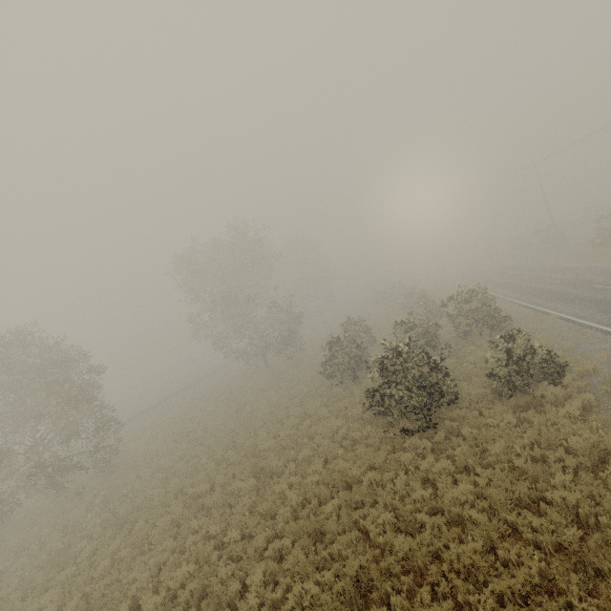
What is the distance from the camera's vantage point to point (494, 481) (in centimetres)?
829

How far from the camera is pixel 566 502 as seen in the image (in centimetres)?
691

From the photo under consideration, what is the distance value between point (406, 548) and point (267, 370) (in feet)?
95.3

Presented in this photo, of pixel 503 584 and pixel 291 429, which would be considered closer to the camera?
pixel 503 584

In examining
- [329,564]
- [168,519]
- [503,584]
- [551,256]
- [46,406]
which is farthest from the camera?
[551,256]

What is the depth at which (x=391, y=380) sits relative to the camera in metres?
12.4

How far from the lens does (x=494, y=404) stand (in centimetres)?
1226

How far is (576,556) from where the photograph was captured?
245 inches

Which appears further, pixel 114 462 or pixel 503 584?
pixel 114 462

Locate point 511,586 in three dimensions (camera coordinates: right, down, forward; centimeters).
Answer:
(396, 542, 589)

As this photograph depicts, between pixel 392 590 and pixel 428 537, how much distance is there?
1.46 meters

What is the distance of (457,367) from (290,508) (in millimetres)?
11219

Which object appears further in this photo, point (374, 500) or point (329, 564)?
point (374, 500)

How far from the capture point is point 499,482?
26.6 ft

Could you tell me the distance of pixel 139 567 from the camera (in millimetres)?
10594

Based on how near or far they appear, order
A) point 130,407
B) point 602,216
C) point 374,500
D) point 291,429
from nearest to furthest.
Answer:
point 374,500, point 291,429, point 602,216, point 130,407

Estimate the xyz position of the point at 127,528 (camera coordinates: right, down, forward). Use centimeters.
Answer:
(-799, 1000, 1370)

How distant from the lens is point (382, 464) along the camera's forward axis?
10875mm
